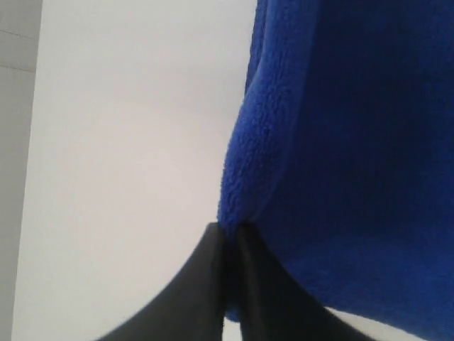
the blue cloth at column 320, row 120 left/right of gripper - right
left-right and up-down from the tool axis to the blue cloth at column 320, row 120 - right by 4 cm / up by 3 cm
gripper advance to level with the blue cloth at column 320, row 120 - 4 cm
